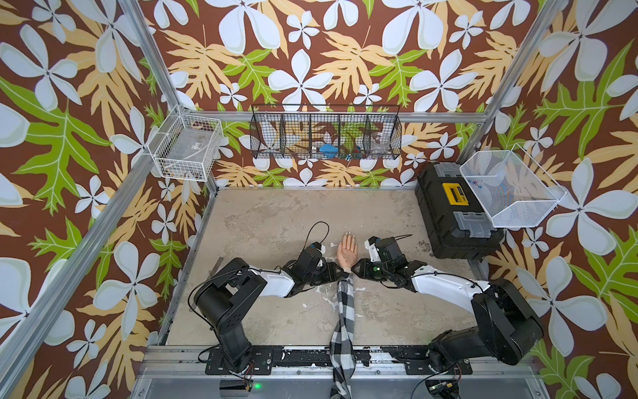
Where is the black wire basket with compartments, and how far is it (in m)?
(302, 131), 1.002 m
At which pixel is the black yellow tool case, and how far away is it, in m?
(457, 226), 0.869 m
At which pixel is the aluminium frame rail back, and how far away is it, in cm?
(234, 116), 93.7 cm
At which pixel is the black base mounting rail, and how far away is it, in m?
(245, 360), 0.658 m
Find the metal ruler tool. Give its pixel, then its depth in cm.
(212, 273), 95.0 cm
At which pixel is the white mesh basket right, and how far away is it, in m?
(511, 189), 0.845 m
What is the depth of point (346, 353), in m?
0.72
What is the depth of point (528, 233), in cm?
77.6
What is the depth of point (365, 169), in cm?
118.4
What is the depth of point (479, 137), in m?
1.01
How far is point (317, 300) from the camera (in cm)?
88.3
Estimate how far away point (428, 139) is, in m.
1.05
